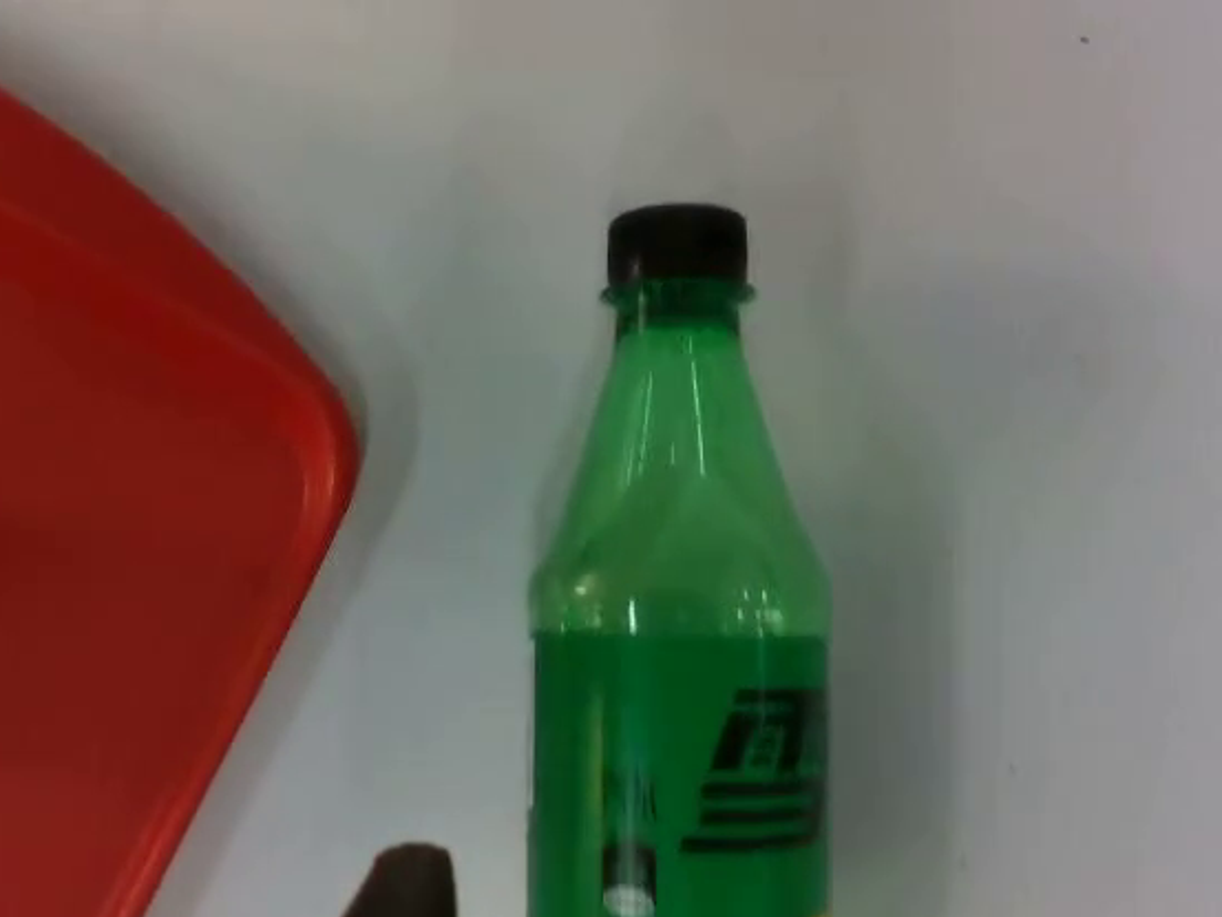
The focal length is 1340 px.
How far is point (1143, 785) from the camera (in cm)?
28.7
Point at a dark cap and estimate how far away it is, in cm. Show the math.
Location: (679, 241)
Endpoints: (609, 246), (748, 241)
Apparent size = √((748 − 609)² + (246 − 241)²) = 139 px
Real size ≈ 2.7 cm
Distance = focal length × real size / apparent size = 1340 × 2.7 / 139 = 26.0 cm
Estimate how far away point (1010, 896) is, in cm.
28.8
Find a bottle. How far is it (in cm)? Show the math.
Location: (679, 595)
Endpoints: (535, 633), (827, 633)
Apparent size = 827 − 535 = 292 px
Real size ≈ 5.5 cm
Distance = focal length × real size / apparent size = 1340 × 5.5 / 292 = 25.2 cm
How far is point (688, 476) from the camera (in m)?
0.25
